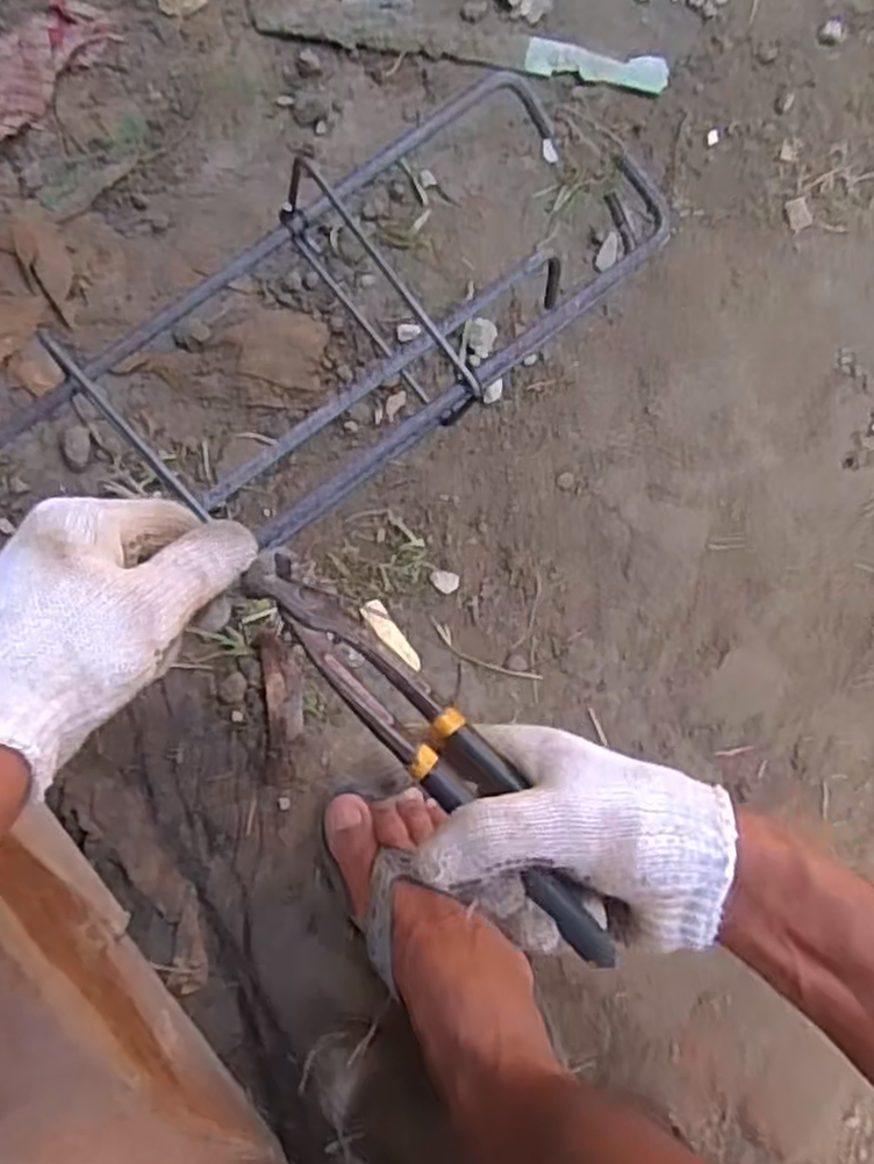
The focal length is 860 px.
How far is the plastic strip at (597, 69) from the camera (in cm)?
64.8
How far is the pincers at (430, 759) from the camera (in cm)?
37.1
